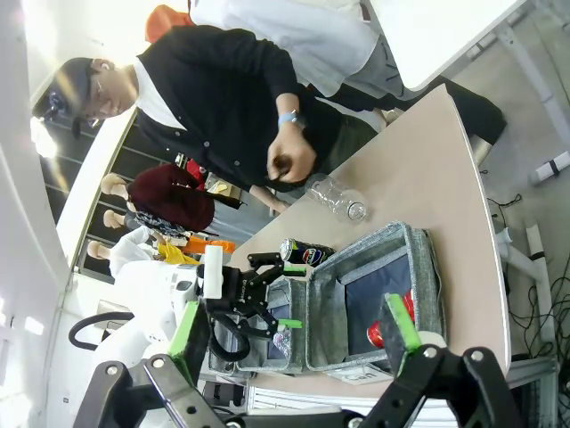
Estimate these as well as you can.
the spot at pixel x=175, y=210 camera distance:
228.8 centimetres
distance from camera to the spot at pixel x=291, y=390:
75.0 centimetres
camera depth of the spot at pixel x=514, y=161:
121.5 centimetres
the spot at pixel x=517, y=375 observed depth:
51.7 centimetres
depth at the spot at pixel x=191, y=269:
49.4 centimetres
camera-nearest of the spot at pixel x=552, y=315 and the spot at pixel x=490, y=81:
the spot at pixel x=552, y=315
